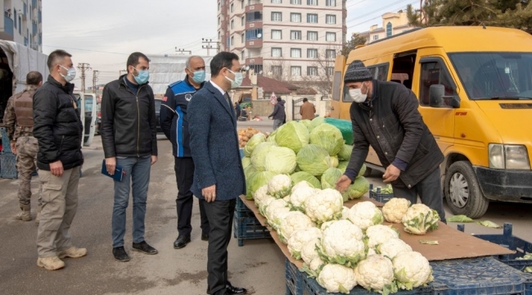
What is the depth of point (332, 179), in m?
5.426
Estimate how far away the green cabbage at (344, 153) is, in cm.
618.2
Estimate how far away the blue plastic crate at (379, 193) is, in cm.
673.8
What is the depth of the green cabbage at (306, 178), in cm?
553.9
